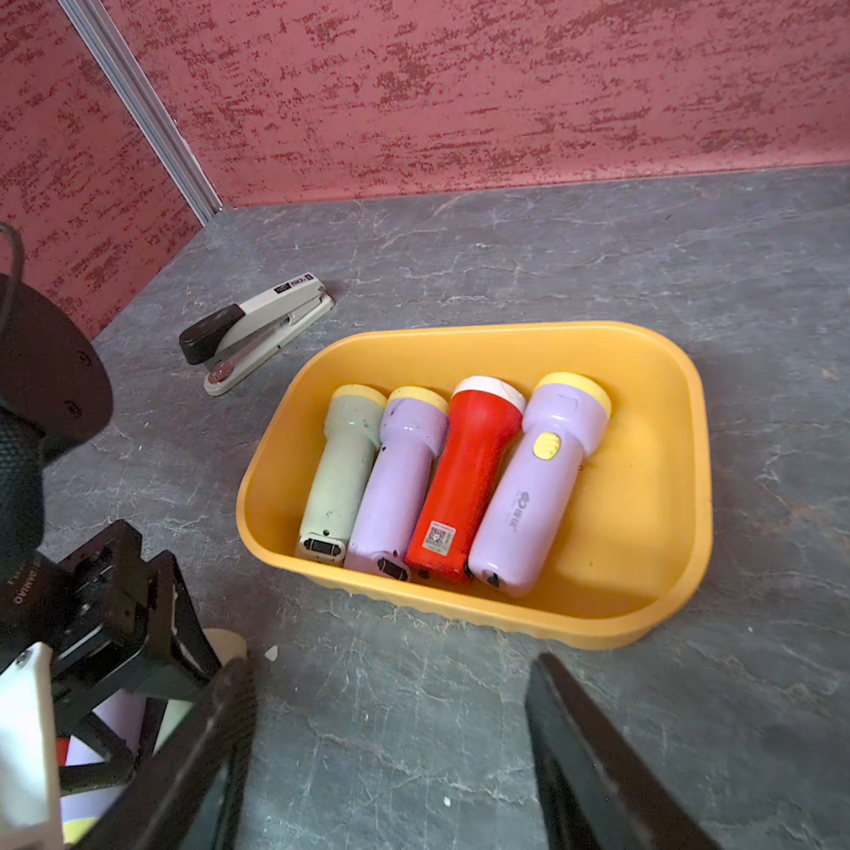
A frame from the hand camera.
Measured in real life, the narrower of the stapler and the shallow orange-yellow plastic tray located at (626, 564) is the stapler.
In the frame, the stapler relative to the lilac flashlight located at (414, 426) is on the left.
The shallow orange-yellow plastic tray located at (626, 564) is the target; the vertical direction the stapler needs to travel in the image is down.
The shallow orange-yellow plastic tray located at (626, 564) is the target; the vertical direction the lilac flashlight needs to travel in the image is down.
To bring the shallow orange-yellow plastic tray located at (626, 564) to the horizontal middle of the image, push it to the left.
